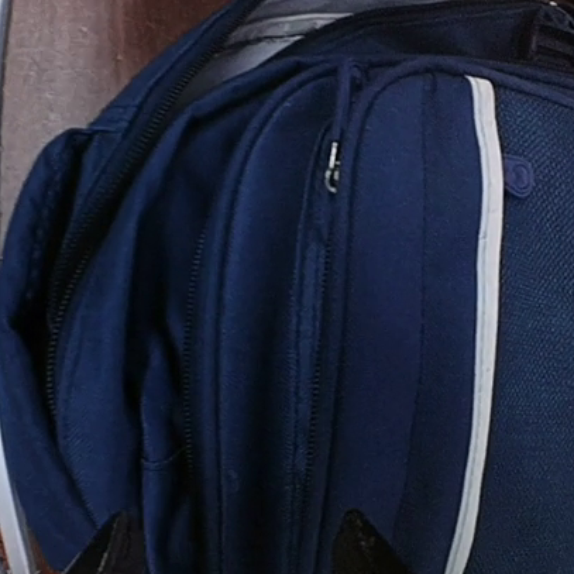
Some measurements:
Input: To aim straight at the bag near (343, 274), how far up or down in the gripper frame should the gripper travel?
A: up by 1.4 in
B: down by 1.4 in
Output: A
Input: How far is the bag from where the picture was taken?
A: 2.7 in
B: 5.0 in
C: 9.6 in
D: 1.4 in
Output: B
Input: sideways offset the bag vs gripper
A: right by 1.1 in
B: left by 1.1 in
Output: A
